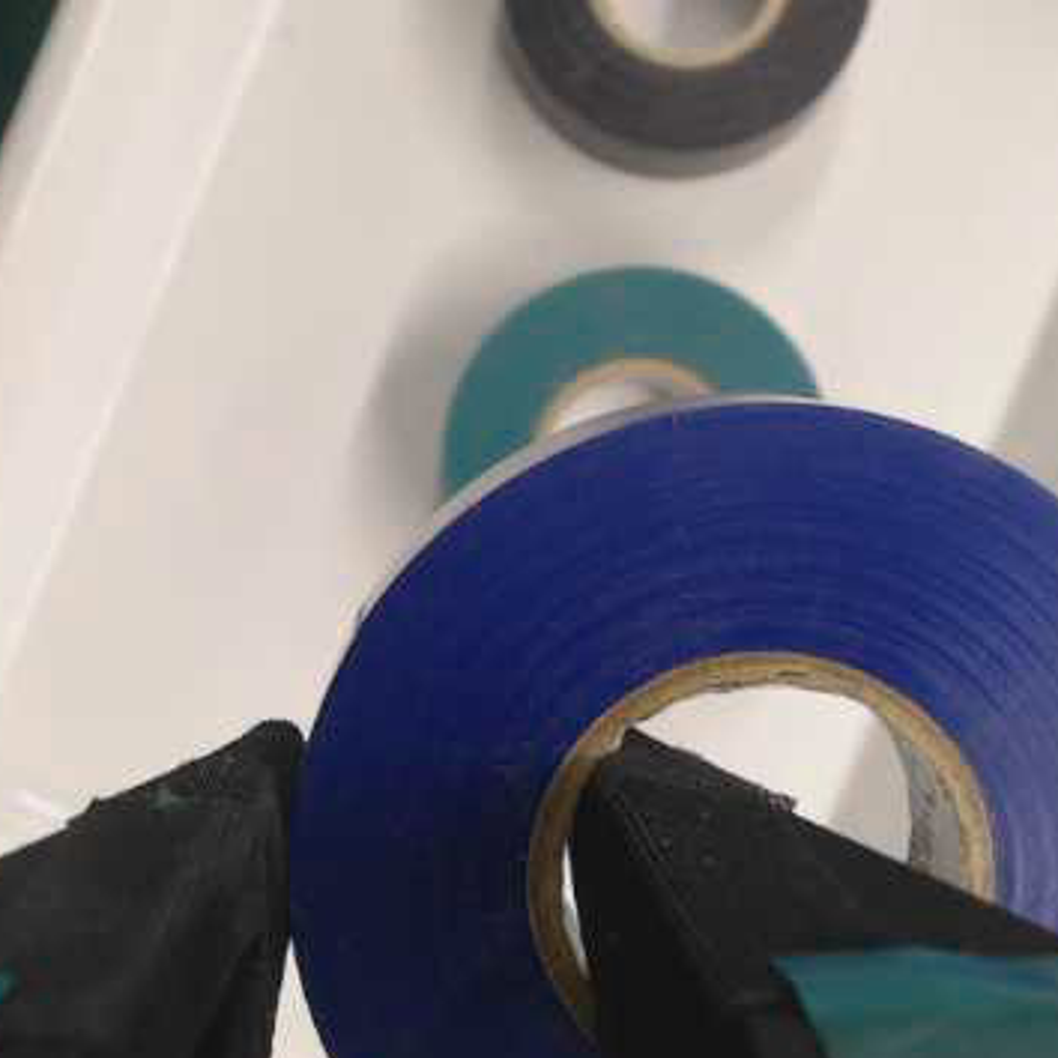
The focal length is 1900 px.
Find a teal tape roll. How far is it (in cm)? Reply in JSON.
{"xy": [667, 330], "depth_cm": 34.3}
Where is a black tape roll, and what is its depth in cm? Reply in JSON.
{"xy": [661, 112], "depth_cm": 34.4}
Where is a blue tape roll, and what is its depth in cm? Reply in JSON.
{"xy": [635, 551], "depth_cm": 14.3}
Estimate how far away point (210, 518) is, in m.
0.367
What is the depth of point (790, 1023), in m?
0.096
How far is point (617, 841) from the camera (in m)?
0.135
